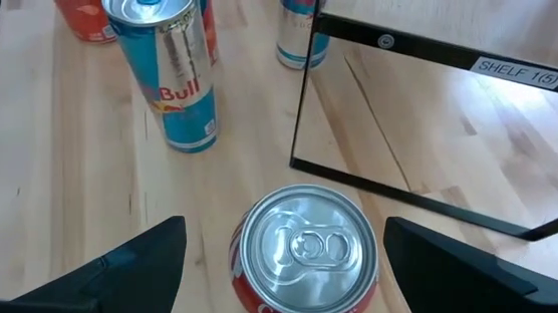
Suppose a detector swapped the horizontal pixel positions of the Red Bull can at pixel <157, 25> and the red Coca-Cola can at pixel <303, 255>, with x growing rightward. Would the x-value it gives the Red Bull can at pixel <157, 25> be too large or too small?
too large
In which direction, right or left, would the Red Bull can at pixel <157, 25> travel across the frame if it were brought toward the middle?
right
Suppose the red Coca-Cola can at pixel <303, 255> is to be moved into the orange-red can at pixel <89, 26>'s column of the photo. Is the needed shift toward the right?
no
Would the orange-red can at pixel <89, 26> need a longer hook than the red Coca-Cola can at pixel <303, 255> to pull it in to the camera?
yes
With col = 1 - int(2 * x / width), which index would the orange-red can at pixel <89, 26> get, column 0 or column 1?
column 1
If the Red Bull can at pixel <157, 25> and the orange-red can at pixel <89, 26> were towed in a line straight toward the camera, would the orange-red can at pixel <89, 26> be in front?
no
